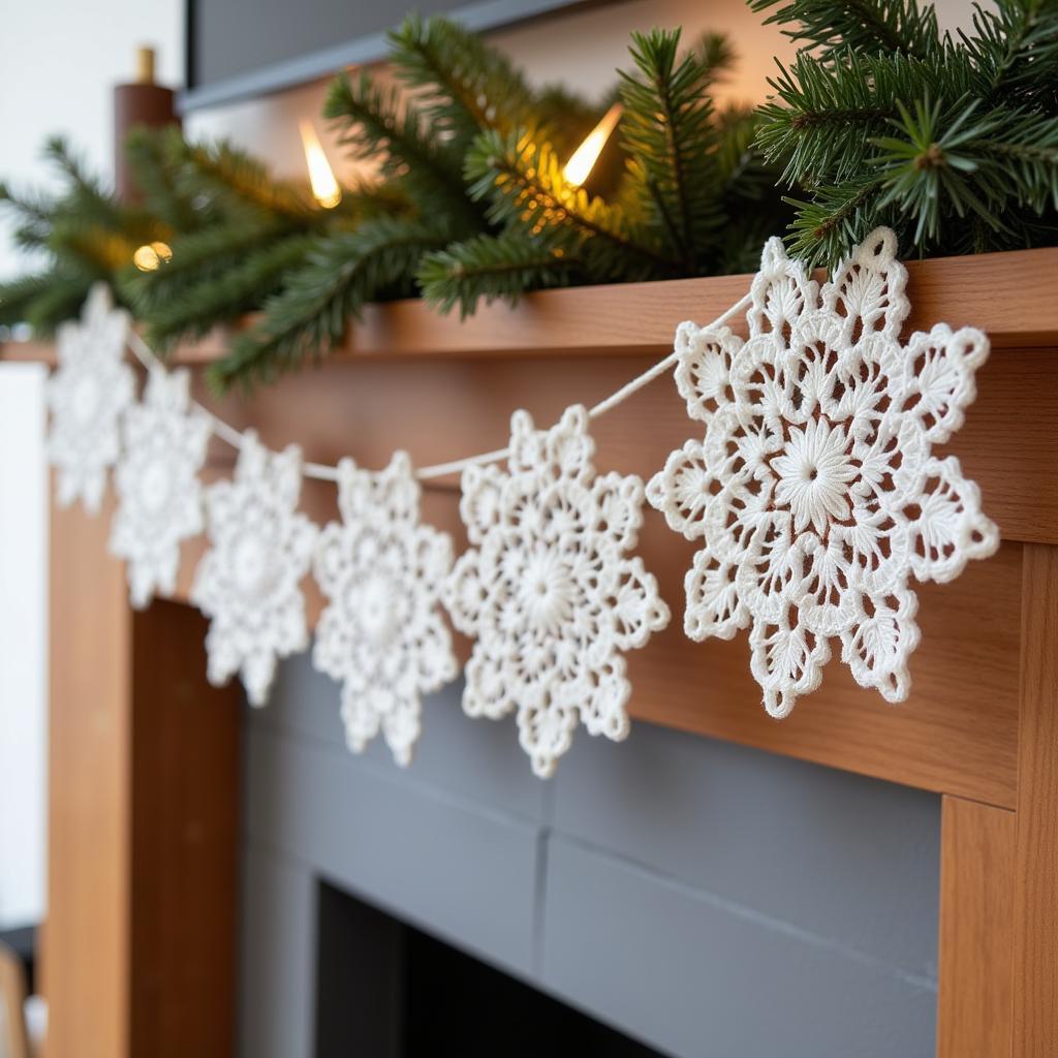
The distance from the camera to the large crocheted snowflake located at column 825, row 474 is 615 mm.
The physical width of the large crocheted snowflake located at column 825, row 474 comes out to 103 mm.
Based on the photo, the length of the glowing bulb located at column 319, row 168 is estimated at 44 mm.
